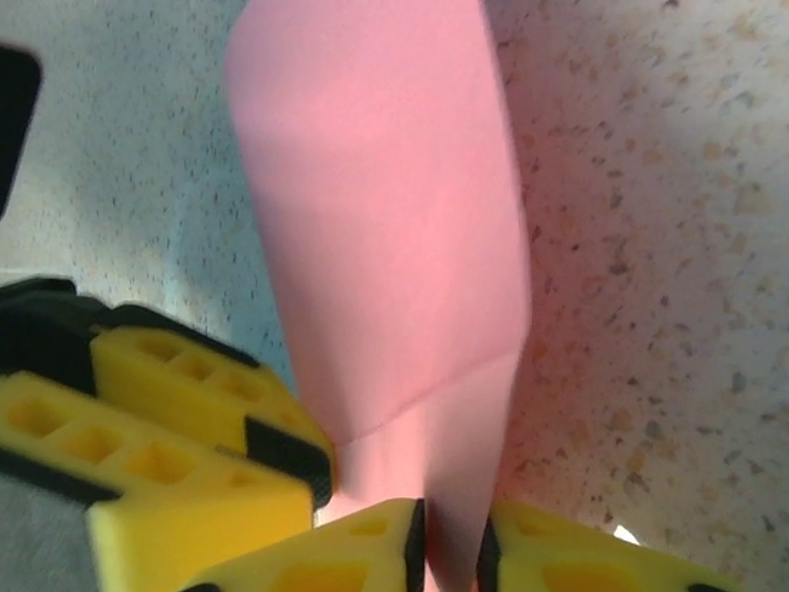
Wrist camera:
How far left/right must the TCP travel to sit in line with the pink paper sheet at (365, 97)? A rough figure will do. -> left by 19mm
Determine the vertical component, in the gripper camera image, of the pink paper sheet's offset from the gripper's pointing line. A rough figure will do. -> up by 61mm
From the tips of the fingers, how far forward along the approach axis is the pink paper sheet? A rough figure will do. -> 70mm
